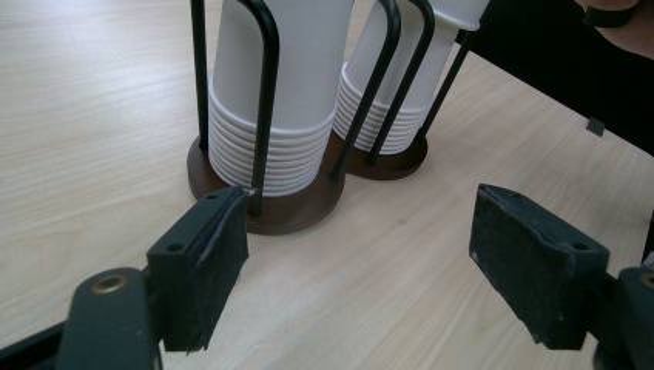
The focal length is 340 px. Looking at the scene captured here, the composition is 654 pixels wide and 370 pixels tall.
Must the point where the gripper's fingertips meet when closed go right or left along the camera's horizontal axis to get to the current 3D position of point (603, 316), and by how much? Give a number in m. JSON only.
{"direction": "right", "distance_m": 0.042}

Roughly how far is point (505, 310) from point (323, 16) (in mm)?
202

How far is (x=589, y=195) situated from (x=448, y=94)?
18.0cm

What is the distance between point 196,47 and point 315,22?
0.07m

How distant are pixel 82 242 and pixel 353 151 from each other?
18.2 cm

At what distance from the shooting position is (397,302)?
0.20 metres

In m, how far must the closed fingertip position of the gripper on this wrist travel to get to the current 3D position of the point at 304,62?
0.08

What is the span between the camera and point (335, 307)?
0.18 m

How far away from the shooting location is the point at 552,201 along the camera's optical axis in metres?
0.30

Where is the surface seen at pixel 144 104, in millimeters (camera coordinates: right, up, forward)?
(-142, 63, 258)

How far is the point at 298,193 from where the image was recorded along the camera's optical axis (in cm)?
21.9

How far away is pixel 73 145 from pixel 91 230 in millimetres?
72

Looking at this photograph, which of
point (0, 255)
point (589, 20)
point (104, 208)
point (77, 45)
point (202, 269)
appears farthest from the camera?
point (77, 45)

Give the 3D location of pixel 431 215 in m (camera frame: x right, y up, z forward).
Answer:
(0.078, -0.022, 0.253)

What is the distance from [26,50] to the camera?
26.8cm

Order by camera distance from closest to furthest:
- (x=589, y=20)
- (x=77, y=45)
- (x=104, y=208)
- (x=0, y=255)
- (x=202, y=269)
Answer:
1. (x=202, y=269)
2. (x=0, y=255)
3. (x=104, y=208)
4. (x=589, y=20)
5. (x=77, y=45)

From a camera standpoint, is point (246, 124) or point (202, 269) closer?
point (202, 269)

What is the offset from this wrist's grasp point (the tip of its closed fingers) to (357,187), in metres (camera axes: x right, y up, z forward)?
(0.013, 0.006, 0.140)

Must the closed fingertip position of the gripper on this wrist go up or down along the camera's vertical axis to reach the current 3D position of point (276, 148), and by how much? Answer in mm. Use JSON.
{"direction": "up", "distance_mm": 27}

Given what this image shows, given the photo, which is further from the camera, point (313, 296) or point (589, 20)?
point (589, 20)

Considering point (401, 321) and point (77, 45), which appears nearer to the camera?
point (401, 321)

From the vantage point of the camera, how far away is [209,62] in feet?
1.06

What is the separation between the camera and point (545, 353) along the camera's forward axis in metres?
0.20

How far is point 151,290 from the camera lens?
0.214 ft

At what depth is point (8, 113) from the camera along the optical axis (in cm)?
22.0

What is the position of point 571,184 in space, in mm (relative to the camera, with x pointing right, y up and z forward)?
(244, 1, 332)

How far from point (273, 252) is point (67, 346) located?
0.15 m
